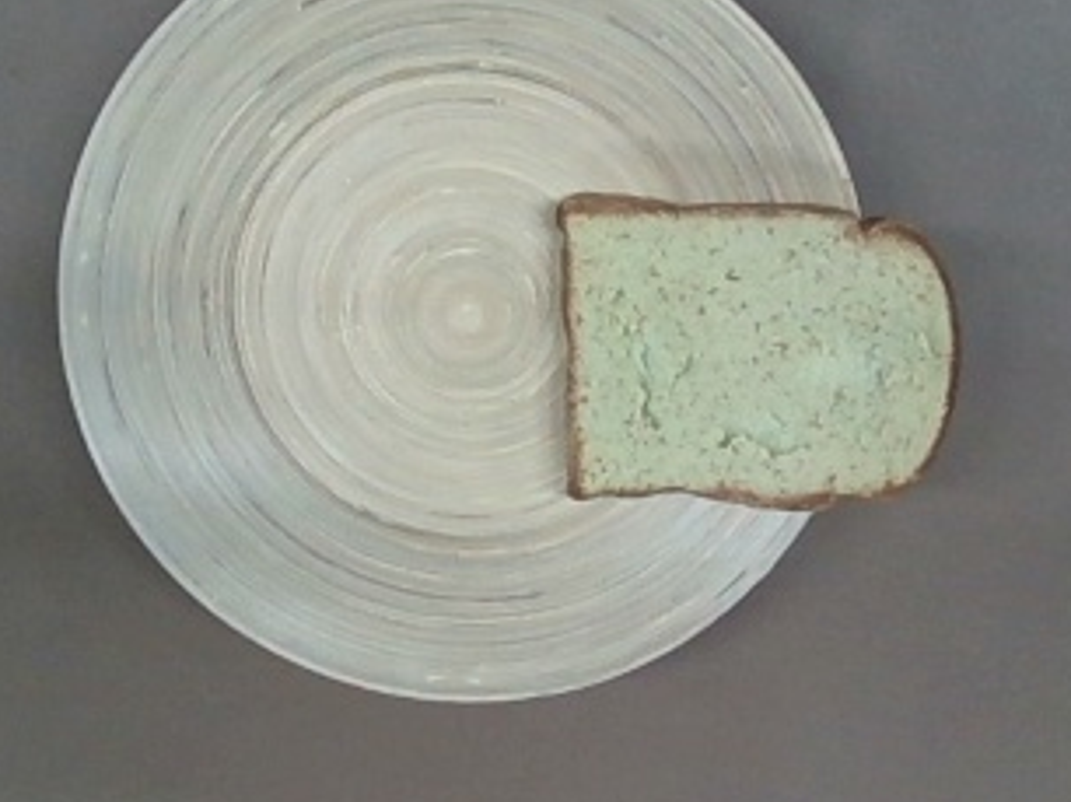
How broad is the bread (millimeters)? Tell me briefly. The physical width of the bread comes out to 139 mm.
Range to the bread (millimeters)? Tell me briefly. The distance from the camera to the bread is 489 mm.
